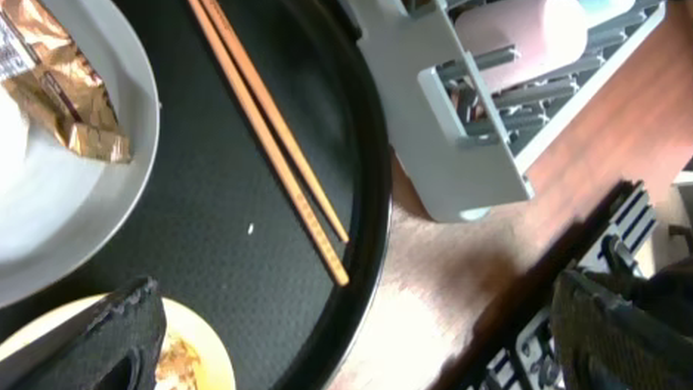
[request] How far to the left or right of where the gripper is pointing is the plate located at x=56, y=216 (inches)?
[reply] Left: 6.3 in.
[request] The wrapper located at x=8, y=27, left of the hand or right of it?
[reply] Left.
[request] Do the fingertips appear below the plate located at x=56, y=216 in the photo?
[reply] Yes.
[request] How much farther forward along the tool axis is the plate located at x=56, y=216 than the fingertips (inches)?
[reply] Roughly 5.3 in.
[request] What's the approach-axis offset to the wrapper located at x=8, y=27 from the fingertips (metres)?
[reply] Roughly 0.160 m.
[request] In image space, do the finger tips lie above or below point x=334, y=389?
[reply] Above.
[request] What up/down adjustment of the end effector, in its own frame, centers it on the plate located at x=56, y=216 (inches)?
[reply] Down: 3.1 in.
